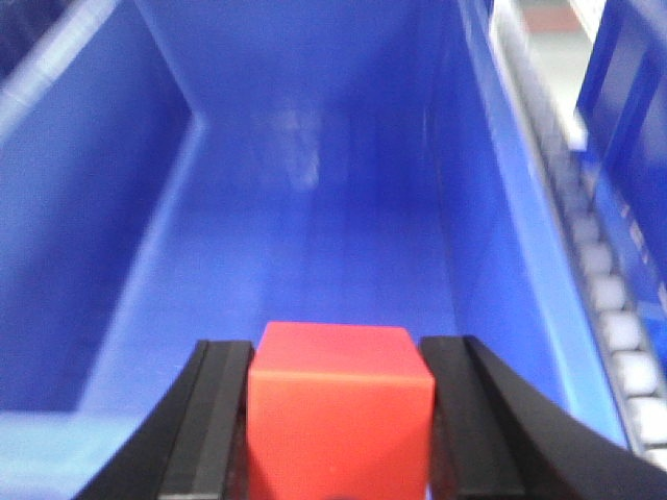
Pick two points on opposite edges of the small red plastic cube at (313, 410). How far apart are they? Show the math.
Actual size ~ 3.3 cm
Opposite edges: (247, 410), (434, 410)
Apparent size = 434 - 247 = 187 px
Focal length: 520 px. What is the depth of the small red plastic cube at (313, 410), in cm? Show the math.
Depth = focal length * actual size / apparent size = 520 * 3.3 / 187 = 9.2 cm
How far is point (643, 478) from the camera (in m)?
0.063
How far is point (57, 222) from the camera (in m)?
0.407
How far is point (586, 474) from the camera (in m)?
0.063
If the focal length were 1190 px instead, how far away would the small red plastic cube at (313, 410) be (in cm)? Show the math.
Depth = focal length * actual size / apparent size = 1190 * 3.3 / 187 = 21.0 cm
